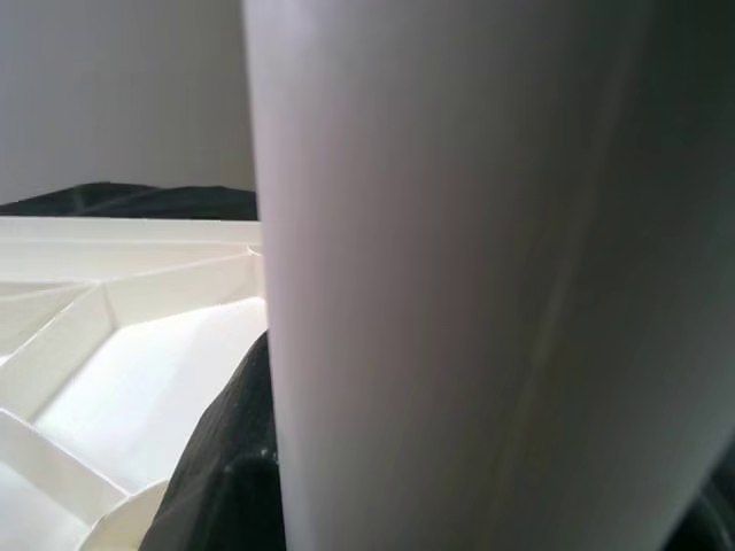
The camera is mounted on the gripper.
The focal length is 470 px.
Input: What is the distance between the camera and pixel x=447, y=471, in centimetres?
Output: 6.1
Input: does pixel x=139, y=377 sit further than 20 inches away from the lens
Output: No.
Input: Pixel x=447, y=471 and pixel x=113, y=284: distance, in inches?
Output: 12.6
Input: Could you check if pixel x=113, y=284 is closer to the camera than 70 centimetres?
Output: Yes.
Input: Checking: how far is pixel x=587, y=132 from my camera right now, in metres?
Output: 0.044
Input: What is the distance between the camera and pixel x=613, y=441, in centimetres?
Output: 6.0
